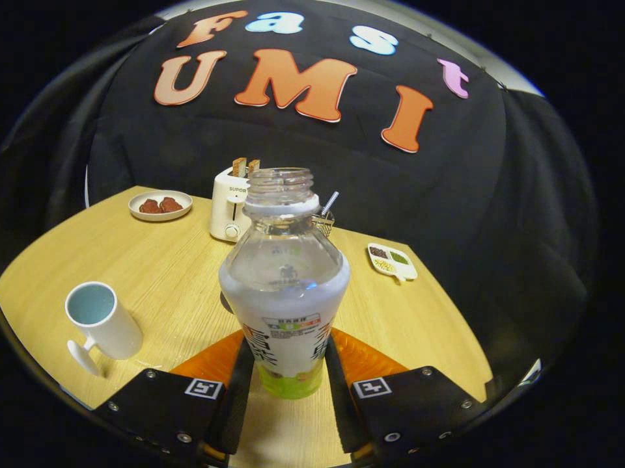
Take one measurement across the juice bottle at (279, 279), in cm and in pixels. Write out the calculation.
True size ~ 5.5 cm
Edge pixels: (222, 263), (342, 297)
Apparent size = sqrt((342 - 222)**2 + (297 - 263)**2) = 125 px
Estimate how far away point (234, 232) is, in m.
0.453
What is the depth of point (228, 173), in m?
0.446
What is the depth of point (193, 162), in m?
0.656
